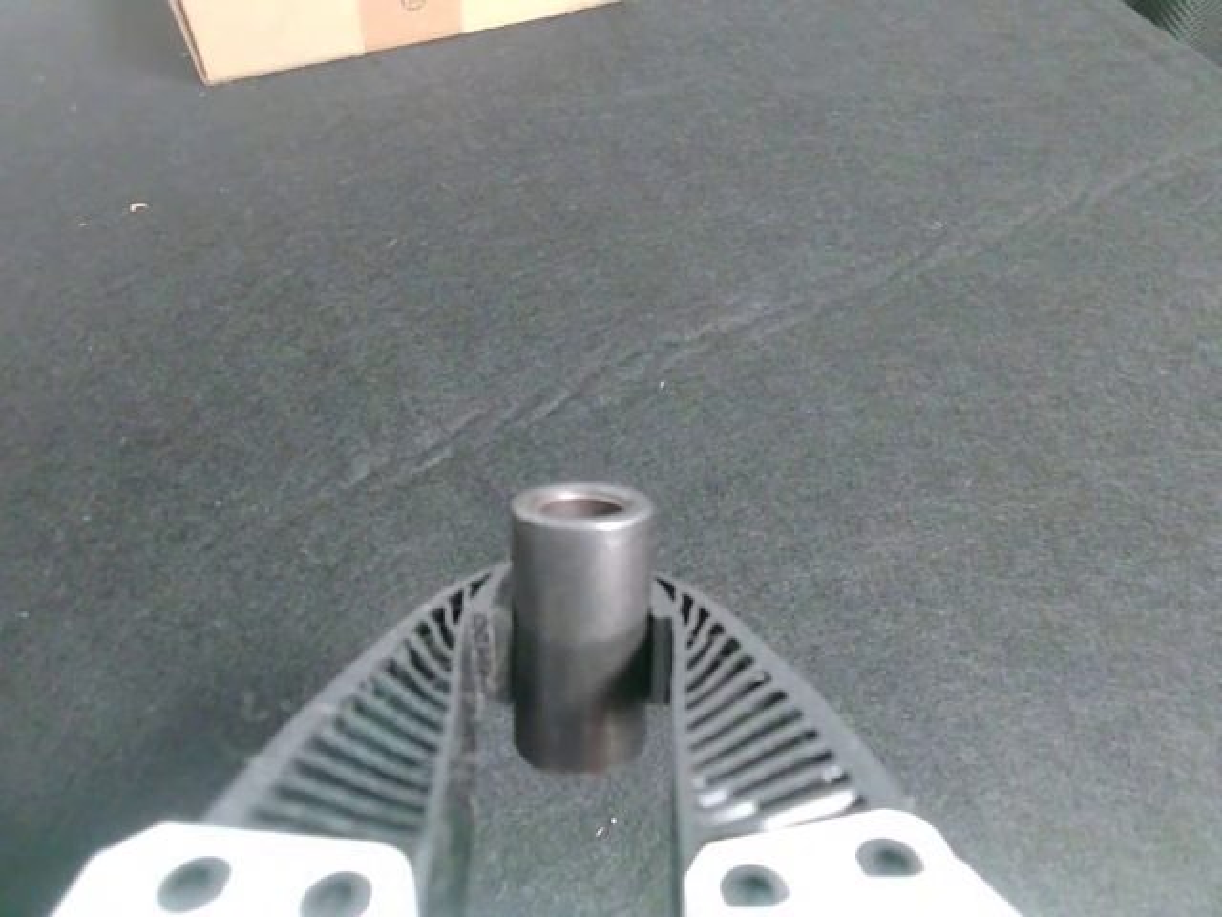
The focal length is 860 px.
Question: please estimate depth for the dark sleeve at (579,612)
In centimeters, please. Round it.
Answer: 12 centimeters.

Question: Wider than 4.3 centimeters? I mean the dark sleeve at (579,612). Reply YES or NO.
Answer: NO.

